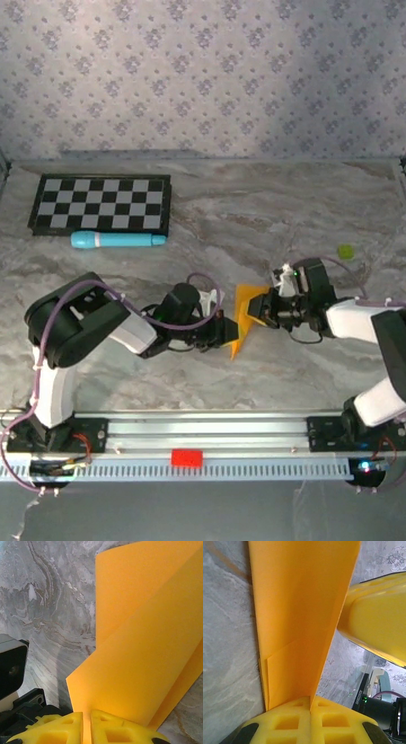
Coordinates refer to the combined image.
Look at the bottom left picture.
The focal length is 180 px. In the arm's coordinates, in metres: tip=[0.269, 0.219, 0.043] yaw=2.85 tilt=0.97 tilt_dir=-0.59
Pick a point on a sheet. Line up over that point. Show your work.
Sheet: at (154, 646)
Going straight down, the gripper lands at: (89, 718)
Gap right in the picture ≈ 0.026 m
Gap up in the picture ≈ 0.040 m
Picture right, in the arm's axes = (cos(yaw), sin(yaw)) = (cos(2.85), sin(2.85)) = (-0.958, 0.287)
Picture up, in the arm's axes = (-sin(yaw), cos(yaw)) = (-0.287, -0.958)
Move = gap right * picture right + gap up * picture up = 0.026 * (-0.958, 0.287) + 0.040 * (-0.287, -0.958) = (-0.036, -0.031) m
Goal = tip + move = (0.269, 0.219) + (-0.036, -0.031) = (0.233, 0.188) m
Distance to move = sqrt((-0.036)^2 + (-0.031)^2) = 0.048 m
Lined up already (within 0.02 m)? 0.048 >= 0.02, so no
